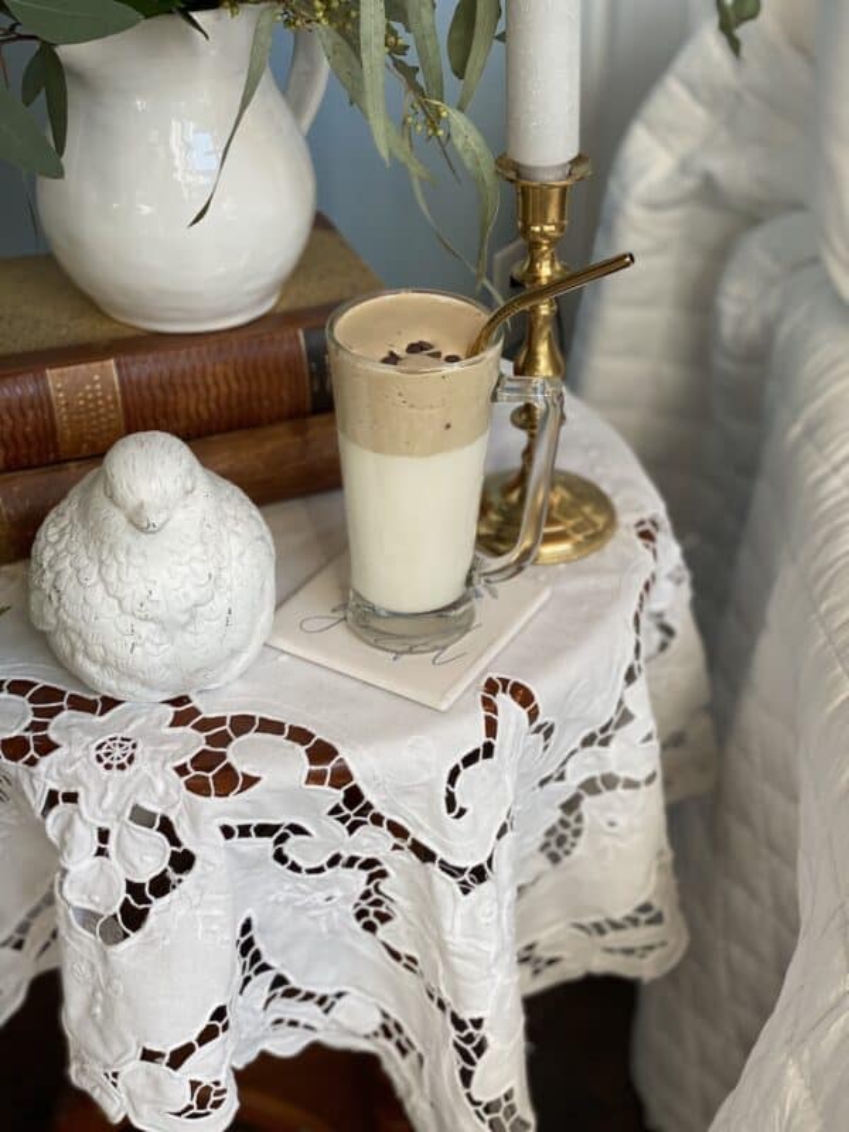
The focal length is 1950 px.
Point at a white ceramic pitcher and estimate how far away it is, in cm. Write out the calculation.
Location: (174, 173)
Endpoints: (160, 328), (205, 12)
Size in pixels = sqrt((205 - 160)^2 + (328 - 12)^2) = 319 px
Physical size ≈ 14.7 cm
Distance = focal length * physical size / size in pixels = 1950 * 14.7 / 319 = 89.9 cm
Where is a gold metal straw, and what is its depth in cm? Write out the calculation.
Location: (545, 296)
Endpoints: (467, 351), (628, 252)
Size in pixels = sqrt((628 - 467)^2 + (351 - 252)^2) = 189 px
Physical size ≈ 8.0 cm
Distance = focal length * physical size / size in pixels = 1950 * 8.0 / 189 = 82.5 cm
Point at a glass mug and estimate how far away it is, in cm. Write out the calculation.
Location: (426, 463)
Endpoints: (420, 290), (429, 650)
Size in pixels = sqrt((429 - 420)^2 + (650 - 290)^2) = 360 px
Physical size ≈ 15.8 cm
Distance = focal length * physical size / size in pixels = 1950 * 15.8 / 360 = 85.6 cm
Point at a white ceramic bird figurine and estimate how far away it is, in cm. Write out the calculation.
Location: (154, 573)
Endpoints: (143, 435), (163, 698)
Size in pixels = sqrt((163 - 143)^2 + (698 - 435)^2) = 264 px
Physical size ≈ 11.1 cm
Distance = focal length * physical size / size in pixels = 1950 * 11.1 / 264 = 82.0 cm
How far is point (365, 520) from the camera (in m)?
0.87
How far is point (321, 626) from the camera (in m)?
0.90
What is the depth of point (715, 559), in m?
1.29
